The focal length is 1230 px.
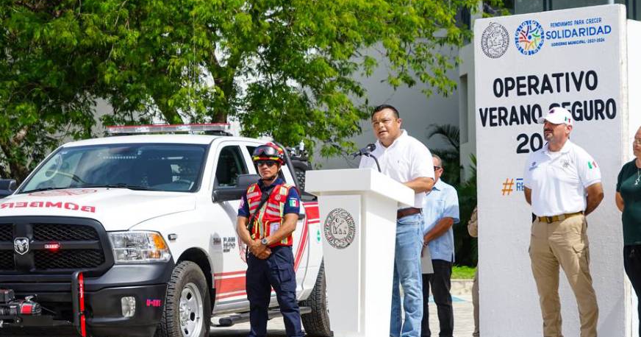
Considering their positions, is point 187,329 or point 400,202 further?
point 187,329

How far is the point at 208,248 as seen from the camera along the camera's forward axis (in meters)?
11.3

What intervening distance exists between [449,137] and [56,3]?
46.8ft

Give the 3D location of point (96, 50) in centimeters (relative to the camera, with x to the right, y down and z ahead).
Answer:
(-403, -212, 2225)

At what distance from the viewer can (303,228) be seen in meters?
12.7

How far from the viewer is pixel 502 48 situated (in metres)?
10.7

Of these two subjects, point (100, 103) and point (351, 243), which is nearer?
point (351, 243)

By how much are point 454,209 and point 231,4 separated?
9.81m

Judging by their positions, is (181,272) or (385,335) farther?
(181,272)

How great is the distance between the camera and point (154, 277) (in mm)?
10548

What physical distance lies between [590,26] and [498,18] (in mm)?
908

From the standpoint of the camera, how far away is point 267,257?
10.8 metres

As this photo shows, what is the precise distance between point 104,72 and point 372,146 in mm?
12223

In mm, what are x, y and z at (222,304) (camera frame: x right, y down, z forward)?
(-924, 1277, 11652)

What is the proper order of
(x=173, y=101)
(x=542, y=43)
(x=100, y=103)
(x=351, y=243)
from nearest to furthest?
(x=351, y=243)
(x=542, y=43)
(x=173, y=101)
(x=100, y=103)

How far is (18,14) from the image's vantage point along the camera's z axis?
21392mm

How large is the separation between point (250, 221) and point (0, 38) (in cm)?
1344

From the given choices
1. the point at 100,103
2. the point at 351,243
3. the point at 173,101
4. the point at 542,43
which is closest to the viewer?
the point at 351,243

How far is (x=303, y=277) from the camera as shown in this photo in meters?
12.7

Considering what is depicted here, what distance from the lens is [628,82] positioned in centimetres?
1009

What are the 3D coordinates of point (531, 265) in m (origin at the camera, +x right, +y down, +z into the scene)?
(1.79, 0.83, 10.46)

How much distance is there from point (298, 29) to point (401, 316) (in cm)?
1218

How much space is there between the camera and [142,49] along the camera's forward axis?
68.6 feet
